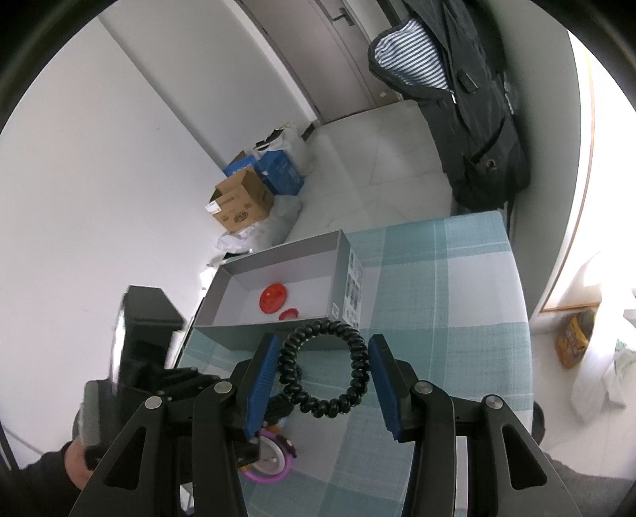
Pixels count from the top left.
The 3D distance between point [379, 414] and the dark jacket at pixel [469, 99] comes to 41.5 cm.
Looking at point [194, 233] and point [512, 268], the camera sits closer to point [512, 268].
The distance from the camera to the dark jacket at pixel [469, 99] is 24.4 cm.
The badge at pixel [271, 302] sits 30.3 cm from the camera.
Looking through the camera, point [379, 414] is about 17.1 cm away.
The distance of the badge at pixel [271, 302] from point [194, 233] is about 101.7 cm.
